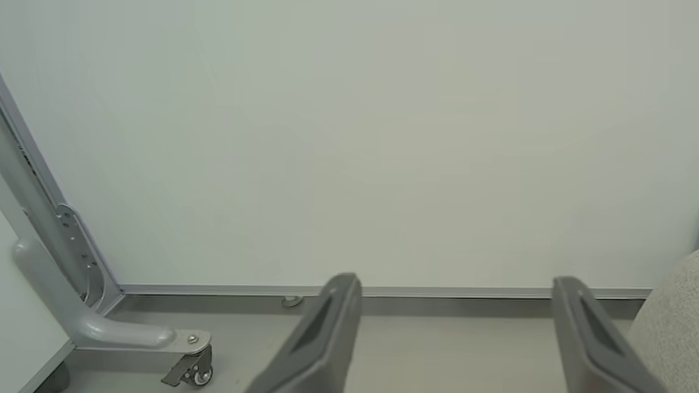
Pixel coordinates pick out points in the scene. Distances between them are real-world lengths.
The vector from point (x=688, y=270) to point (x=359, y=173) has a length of 43.7cm.
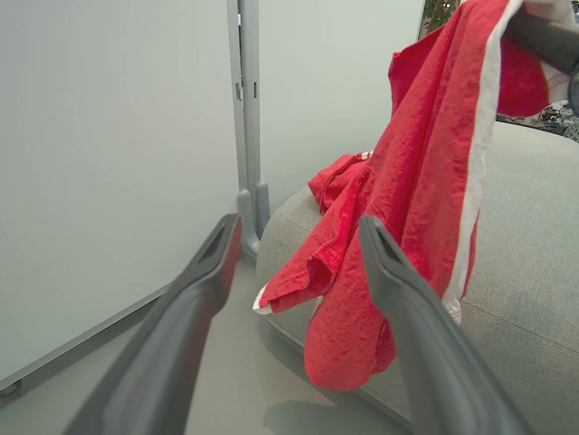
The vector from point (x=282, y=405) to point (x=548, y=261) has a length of 49.3cm.
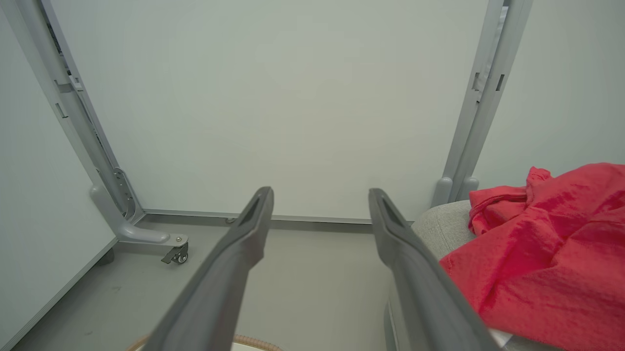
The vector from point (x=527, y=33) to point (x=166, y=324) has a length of 71.7cm.
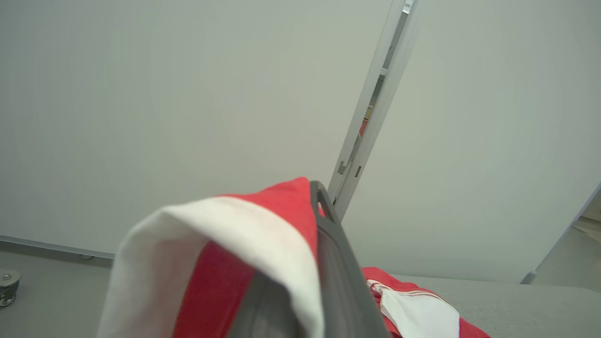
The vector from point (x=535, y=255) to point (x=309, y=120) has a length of 110.4cm.
